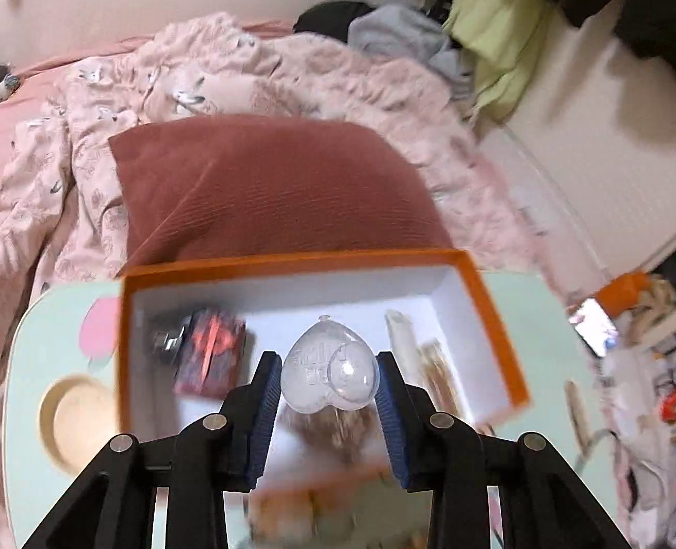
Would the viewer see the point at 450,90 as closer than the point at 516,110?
No

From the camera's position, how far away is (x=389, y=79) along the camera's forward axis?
758mm

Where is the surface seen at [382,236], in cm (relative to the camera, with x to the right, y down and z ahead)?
(3.7, -3.2, 26.0)

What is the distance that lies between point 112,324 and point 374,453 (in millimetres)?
213

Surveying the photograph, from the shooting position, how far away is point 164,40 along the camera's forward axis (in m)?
0.499

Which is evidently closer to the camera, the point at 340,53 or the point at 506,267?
the point at 506,267

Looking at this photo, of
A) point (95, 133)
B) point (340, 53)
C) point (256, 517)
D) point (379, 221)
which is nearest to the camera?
point (256, 517)

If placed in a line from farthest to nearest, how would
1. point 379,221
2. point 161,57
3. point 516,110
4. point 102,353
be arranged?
point 516,110 > point 161,57 > point 379,221 > point 102,353

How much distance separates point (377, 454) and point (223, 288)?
0.149 meters

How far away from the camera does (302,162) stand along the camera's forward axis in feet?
0.811

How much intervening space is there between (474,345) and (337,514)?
6.20 inches

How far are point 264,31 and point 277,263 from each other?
103.6cm

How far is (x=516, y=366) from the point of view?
0.597ft

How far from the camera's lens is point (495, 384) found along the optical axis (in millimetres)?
201

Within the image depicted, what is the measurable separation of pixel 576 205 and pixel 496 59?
414mm

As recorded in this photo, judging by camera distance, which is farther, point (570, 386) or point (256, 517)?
point (570, 386)

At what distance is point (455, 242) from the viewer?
1.614ft

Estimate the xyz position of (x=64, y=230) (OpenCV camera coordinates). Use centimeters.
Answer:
(-39.4, -6.7, 33.0)

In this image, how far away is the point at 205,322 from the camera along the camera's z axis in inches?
7.39

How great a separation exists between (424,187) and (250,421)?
0.964 ft

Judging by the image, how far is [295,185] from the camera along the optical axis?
0.786 feet

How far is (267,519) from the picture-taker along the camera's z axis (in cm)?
13.3

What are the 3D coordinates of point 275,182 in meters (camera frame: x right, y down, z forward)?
(-0.048, -0.071, 0.235)
